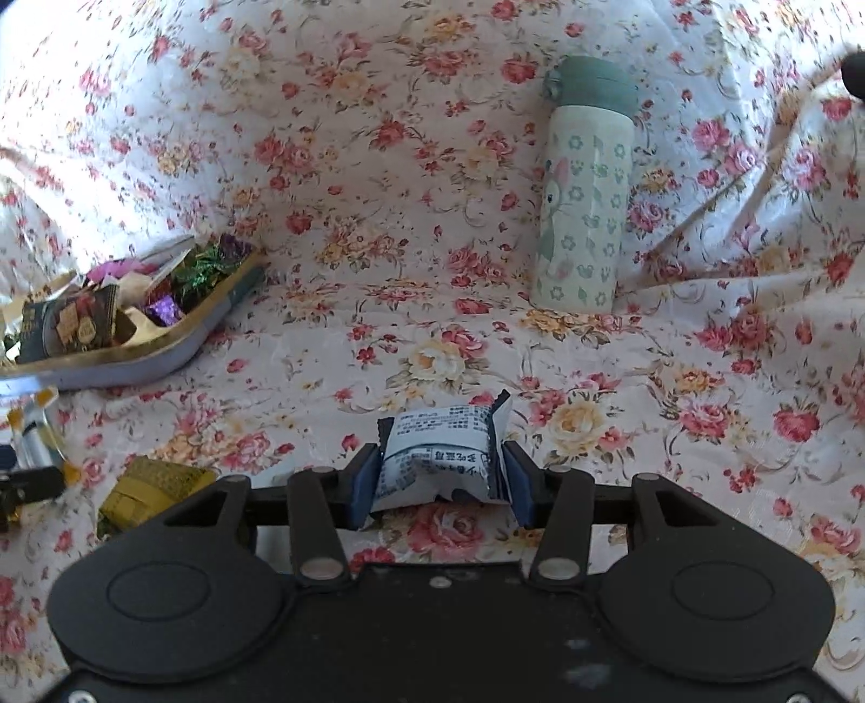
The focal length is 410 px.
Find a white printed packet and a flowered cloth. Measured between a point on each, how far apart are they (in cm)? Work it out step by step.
White printed packet: at (437, 452), depth ≈ 12.1 cm
Flowered cloth: at (367, 140), depth ≈ 29.3 cm
Gap in the image plane ≈ 21.4 cm
Depth gap = 29.3 - 12.1 = 17.2 cm
Straight-line distance = sqrt(gap in the image plane^2 + depth gap^2) = sqrt(21.4^2 + 17.2^2) = 27.5 cm
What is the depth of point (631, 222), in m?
0.29
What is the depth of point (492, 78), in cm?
25.2
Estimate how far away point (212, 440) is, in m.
0.18
